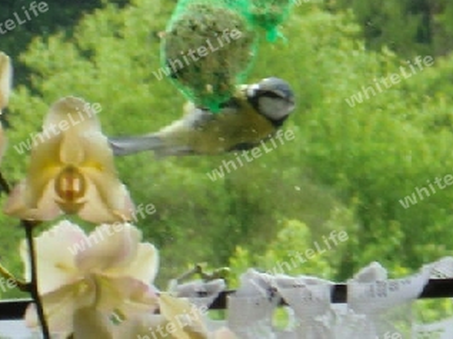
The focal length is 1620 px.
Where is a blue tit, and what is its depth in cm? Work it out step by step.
Pixel: (219, 126)
Opposite edges: (115, 155), (295, 102)
Apparent size = √((295 − 115)² + (155 − 102)²) = 188 px
Actual size ≈ 11.3 cm
Depth = focal length × actual size / apparent size = 1620 × 11.3 / 188 = 97.4 cm
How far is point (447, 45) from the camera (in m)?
1.101
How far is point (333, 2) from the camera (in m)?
1.092
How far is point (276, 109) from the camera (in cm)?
97.5
